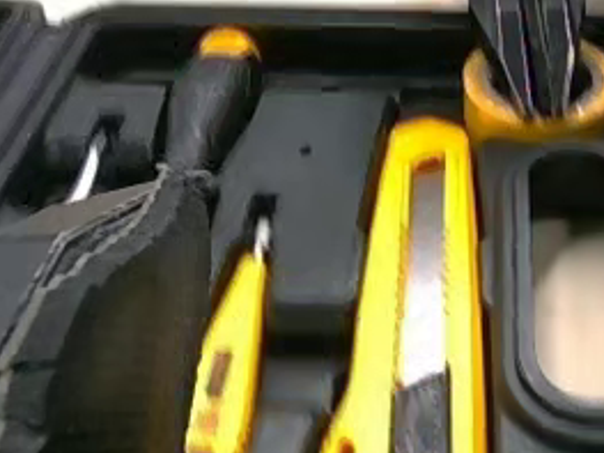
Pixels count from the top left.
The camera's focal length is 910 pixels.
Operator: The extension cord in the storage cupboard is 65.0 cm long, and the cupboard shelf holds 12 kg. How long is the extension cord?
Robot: The extension cord is 65.0 cm long.
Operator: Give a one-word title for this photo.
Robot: Toolbox
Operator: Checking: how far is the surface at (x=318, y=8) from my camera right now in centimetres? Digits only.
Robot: 30.2
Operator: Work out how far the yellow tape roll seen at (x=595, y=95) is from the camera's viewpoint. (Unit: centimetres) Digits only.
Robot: 25.8
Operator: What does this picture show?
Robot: It shows a black molded tray holding hand tools, including a yellow utility knife, a slim yellow tool with a metal tip and a black handle with an orange end.
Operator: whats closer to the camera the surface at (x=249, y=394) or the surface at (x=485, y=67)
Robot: surface at (x=249, y=394)
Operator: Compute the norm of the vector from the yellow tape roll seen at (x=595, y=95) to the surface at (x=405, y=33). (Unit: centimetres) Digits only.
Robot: 6.5
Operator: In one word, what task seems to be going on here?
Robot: Grasping
